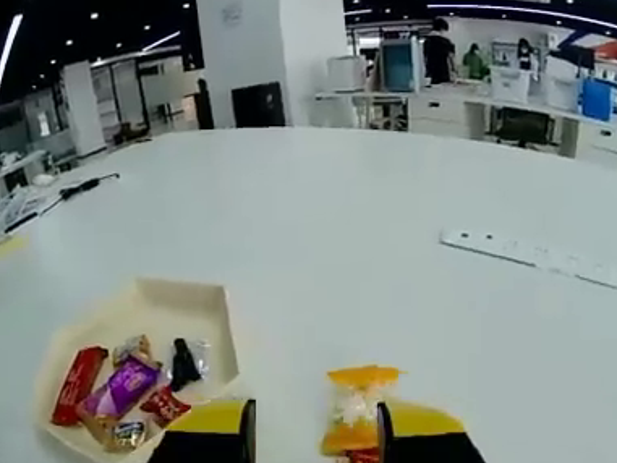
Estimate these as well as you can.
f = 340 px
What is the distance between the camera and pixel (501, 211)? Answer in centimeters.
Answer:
About 46.1 centimeters.
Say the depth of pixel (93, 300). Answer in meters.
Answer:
About 0.368 meters.
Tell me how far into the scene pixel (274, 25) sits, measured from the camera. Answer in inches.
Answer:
About 96.4 inches.
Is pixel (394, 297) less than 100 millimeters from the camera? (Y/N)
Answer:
N.
